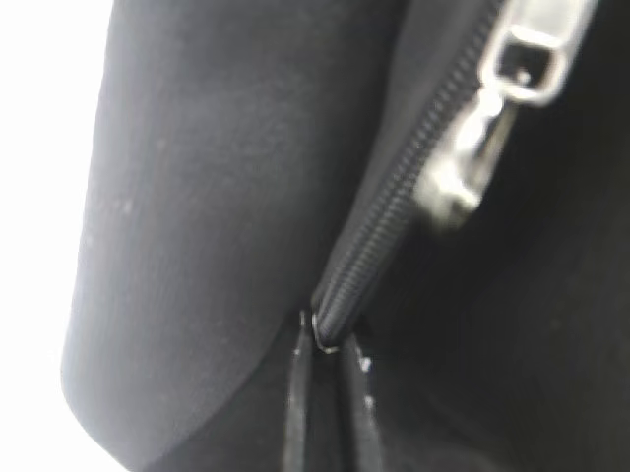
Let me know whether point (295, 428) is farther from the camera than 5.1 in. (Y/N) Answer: N
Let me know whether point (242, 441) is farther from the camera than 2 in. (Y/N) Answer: Y
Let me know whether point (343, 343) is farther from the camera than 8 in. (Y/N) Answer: N
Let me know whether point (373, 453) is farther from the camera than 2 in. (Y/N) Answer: Y
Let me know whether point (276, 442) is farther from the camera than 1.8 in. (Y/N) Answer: Y
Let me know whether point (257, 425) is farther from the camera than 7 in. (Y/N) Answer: N
